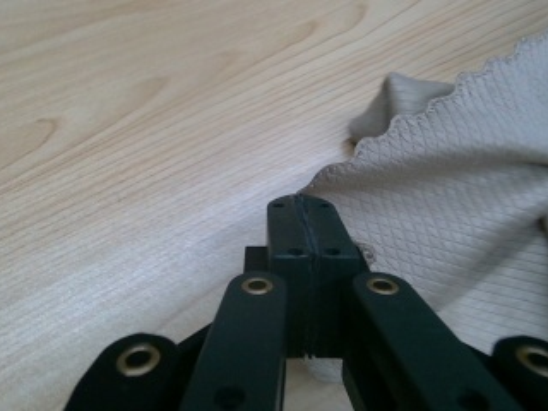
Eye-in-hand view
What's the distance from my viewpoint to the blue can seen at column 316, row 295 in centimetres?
I can't tell, because I don't see any blue can.
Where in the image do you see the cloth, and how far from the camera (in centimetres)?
column 487, row 213, 11.9 centimeters
